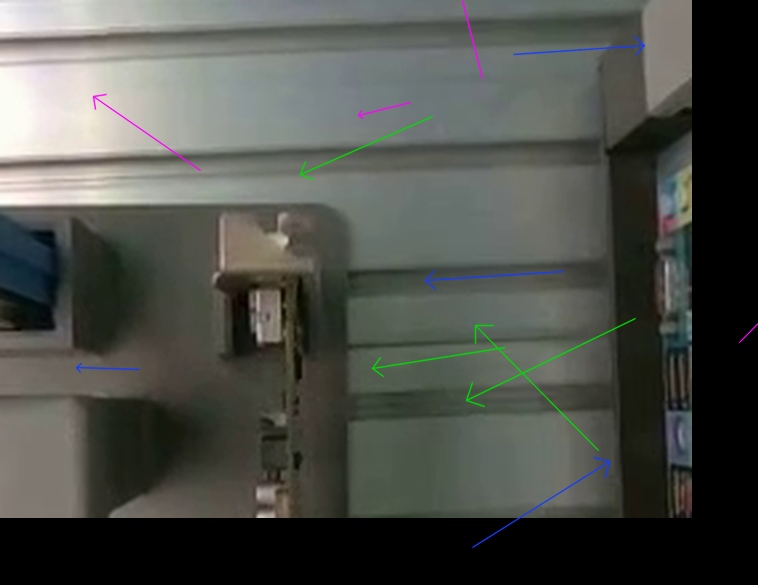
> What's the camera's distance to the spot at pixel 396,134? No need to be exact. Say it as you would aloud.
Thirty-five centimetres.
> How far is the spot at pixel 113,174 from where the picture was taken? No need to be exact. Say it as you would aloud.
Thirty-five centimetres.
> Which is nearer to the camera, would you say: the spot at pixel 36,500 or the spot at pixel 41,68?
The spot at pixel 36,500.
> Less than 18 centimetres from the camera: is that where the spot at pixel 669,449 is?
No.
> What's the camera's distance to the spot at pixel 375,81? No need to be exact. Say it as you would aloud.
Thirty-five centimetres.
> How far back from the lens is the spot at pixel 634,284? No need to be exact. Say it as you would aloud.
Thirty-three centimetres.
